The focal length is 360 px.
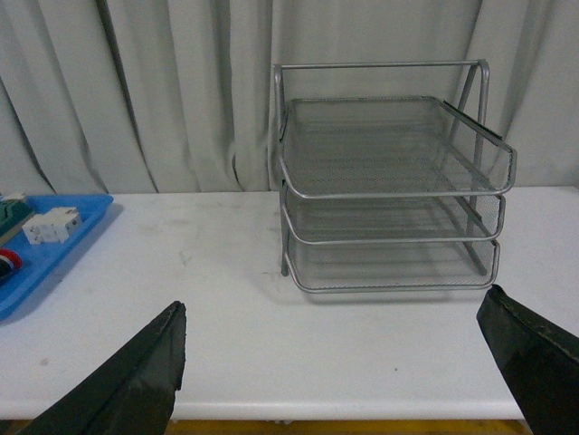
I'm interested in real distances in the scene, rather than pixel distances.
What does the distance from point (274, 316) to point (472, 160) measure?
0.34 meters

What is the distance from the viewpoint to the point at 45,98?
63.3 cm

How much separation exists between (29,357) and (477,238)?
540 millimetres

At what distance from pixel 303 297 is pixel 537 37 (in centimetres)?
56.1

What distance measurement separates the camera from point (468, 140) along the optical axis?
1.640 feet

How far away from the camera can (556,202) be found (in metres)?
0.67

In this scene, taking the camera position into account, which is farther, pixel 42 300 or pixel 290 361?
pixel 42 300

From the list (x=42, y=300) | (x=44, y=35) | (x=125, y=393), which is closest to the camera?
(x=125, y=393)

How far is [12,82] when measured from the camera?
62.1 centimetres

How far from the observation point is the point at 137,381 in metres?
0.07

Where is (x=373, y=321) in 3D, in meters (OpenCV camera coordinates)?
(0.102, 0.122, 0.442)

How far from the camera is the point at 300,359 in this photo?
1.312 feet

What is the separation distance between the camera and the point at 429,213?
64.9 cm

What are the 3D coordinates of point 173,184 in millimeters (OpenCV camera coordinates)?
(-237, -76, 732)

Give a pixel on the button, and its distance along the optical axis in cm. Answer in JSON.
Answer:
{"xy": [8, 264], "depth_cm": 51.7}

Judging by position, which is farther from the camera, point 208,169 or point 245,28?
point 208,169

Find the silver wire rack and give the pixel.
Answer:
(388, 181)

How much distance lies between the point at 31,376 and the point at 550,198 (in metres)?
0.87

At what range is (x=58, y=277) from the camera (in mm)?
537
